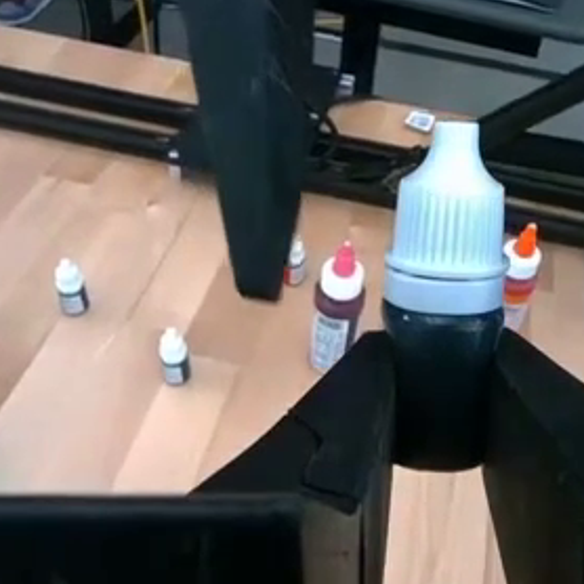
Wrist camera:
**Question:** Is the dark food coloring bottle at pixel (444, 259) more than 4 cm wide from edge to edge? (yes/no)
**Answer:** No.

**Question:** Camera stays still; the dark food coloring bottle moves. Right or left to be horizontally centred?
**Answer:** Left.

